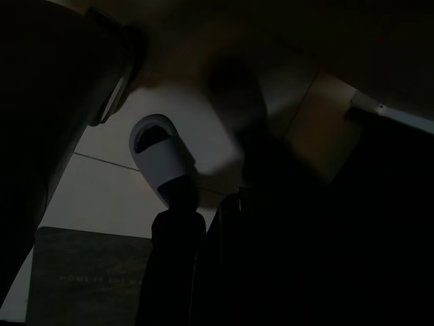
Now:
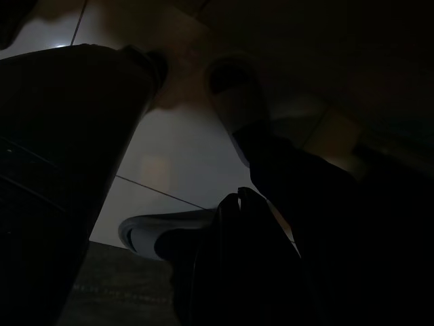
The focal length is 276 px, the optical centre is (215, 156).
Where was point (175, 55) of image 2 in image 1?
[154, 28]
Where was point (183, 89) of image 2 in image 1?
[166, 65]
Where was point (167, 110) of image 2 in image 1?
[152, 88]
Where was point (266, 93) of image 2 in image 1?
[251, 62]
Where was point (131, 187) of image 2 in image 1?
[124, 172]
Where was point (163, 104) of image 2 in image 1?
[146, 82]
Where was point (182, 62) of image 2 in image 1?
[161, 35]
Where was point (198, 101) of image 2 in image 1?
[183, 76]
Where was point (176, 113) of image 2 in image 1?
[161, 90]
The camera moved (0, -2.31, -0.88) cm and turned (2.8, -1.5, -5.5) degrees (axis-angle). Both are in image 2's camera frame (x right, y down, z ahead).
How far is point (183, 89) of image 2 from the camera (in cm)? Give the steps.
Match in image 1: (166, 65)
Lens distortion: small
Without the rotation = (166, 65) rotated by (-2.8, 1.5, 5.5) degrees = (182, 76)
Parallax in y = 76 − 89 = -13 px
Pixels from centre = 76 − 156 = -80 px
Depth = (focal length × move down − pixels from centre × move ahead) / parallax = (276 × (-2.31) − (-80) × (-0.88)) / (-13) = (-637.56 − 70.4) / (-13) = -707.96 / (-13) = 54.5 cm
